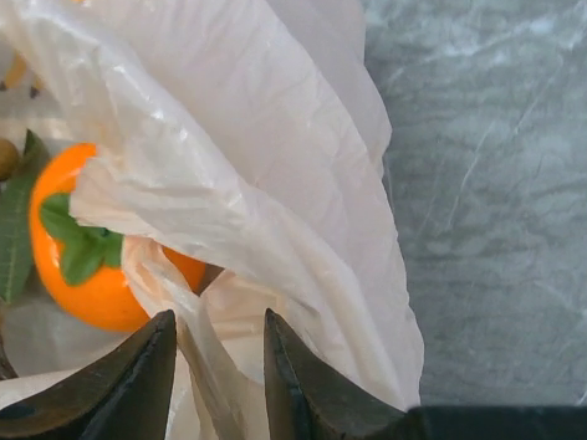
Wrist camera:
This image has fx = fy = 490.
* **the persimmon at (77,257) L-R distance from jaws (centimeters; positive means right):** -6.0
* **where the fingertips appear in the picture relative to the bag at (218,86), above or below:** below
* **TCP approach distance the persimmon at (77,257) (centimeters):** 4.9
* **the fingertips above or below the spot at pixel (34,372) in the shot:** above
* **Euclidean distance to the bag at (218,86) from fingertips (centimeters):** 8.1
